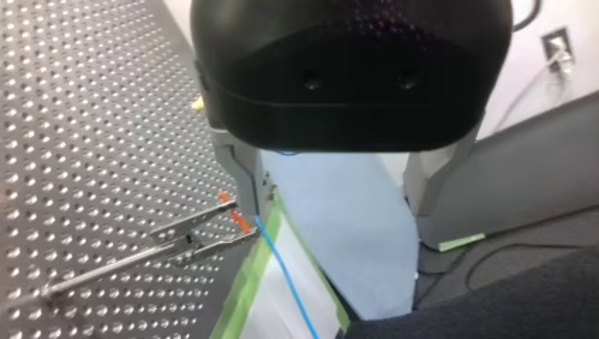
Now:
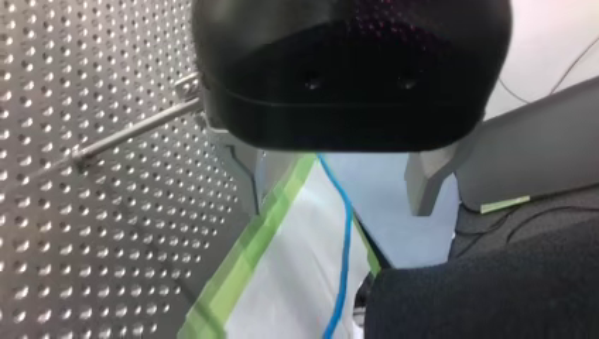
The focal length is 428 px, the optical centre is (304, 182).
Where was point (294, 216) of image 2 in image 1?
[264, 292]
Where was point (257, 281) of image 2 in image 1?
out of view
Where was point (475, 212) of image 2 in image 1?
[434, 250]
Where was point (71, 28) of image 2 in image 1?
[34, 154]
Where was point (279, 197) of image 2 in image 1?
[248, 275]
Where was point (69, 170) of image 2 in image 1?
[39, 312]
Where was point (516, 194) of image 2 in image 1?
[472, 230]
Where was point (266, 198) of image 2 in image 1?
[236, 281]
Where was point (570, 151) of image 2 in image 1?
[517, 189]
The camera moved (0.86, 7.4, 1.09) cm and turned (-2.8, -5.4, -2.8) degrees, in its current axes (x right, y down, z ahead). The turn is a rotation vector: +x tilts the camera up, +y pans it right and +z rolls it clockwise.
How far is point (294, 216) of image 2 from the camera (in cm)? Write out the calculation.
Match in image 1: (264, 292)
Lens distortion: small
With the camera's turn undone = (264, 292) rotated by (2.8, 5.4, 2.8) degrees = (300, 268)
Parallax in y = 268 - 216 = 52 px
Pixels from centre = 268 - 182 = 86 px
Depth = (focal length * move down - pixels from centre * move ahead) / parallax = (428 * 7.4 - 86 * 1.09) / 52 = (3167.2 - 93.74) / 52 = 3073.46 / 52 = 59.1 cm
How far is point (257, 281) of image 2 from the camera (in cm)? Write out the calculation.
Match in image 1: out of view, so can't triangulate
Estimated depth ≈ 47.4 cm
